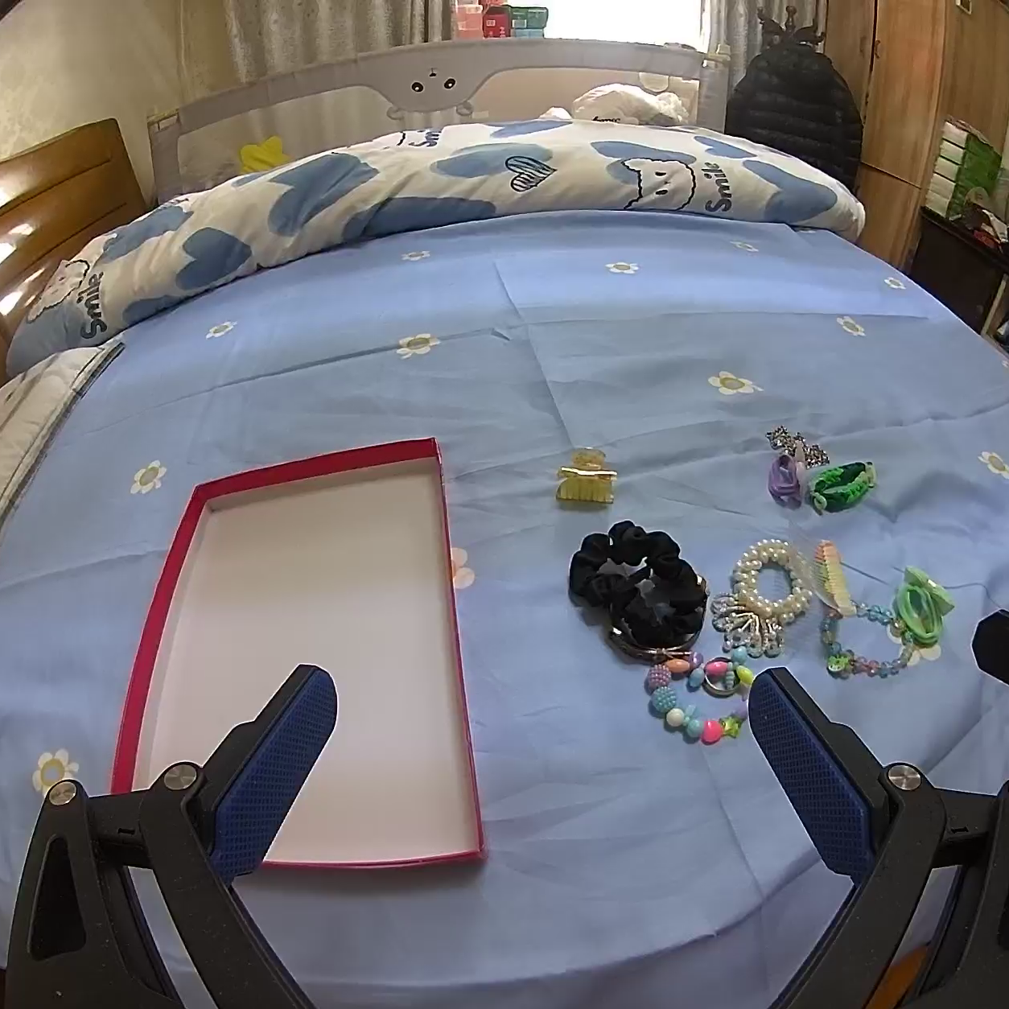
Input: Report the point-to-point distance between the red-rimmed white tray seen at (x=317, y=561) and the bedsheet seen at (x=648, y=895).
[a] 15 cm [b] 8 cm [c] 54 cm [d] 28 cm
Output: d
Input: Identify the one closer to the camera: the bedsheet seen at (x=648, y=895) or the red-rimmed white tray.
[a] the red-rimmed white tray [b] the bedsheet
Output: b
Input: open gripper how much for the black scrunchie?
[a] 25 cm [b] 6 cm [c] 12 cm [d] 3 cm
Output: b
